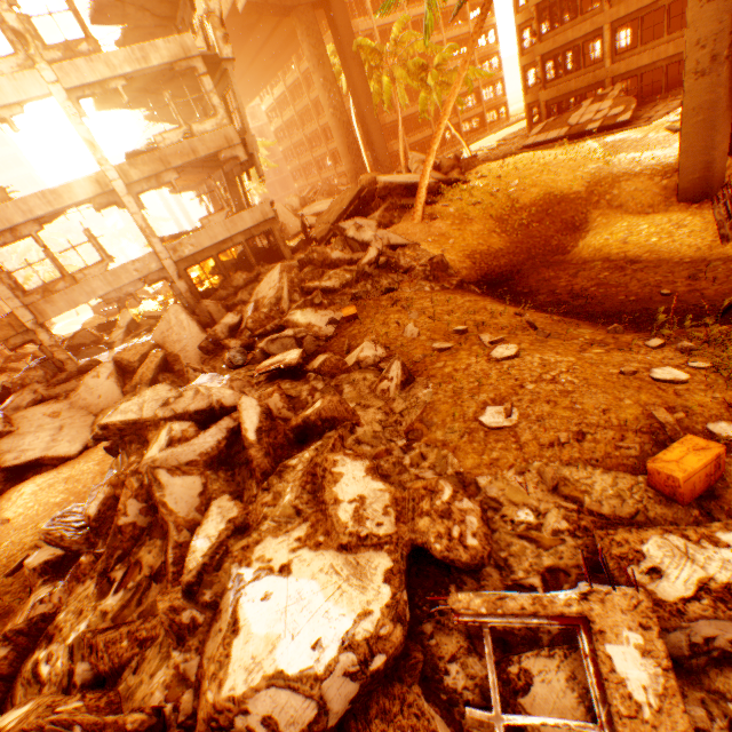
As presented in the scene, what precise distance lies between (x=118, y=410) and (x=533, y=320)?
31.5ft

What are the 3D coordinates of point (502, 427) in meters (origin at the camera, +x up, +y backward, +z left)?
(-0.91, -5.45, -2.04)

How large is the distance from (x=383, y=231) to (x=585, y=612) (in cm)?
1451

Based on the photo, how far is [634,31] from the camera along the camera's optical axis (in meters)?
33.8

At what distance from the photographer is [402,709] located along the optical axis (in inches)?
125

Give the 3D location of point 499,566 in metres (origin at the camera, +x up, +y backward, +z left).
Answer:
(-2.20, -4.00, -1.46)

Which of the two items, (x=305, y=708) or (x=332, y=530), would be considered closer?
(x=305, y=708)

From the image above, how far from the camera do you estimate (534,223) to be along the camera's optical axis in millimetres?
17125

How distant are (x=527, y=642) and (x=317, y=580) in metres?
2.11

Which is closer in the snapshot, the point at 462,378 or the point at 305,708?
the point at 305,708

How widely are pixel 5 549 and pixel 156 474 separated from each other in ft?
21.4

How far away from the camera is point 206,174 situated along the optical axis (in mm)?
20844

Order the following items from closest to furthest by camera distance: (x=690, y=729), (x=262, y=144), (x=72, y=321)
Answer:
(x=690, y=729)
(x=262, y=144)
(x=72, y=321)

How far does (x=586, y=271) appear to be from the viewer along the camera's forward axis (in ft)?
42.8

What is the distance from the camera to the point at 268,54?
37625 millimetres

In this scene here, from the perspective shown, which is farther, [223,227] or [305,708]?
[223,227]

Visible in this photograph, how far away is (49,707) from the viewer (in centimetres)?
319

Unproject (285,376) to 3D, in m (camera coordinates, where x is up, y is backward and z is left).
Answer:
(-0.25, -8.57, 1.89)

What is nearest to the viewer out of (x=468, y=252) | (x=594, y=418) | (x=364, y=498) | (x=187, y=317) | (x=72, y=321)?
(x=364, y=498)

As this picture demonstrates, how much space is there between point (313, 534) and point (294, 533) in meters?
0.25

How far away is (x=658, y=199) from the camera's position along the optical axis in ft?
53.0

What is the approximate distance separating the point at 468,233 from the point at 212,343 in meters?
11.6

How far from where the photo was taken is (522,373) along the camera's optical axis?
6184 millimetres
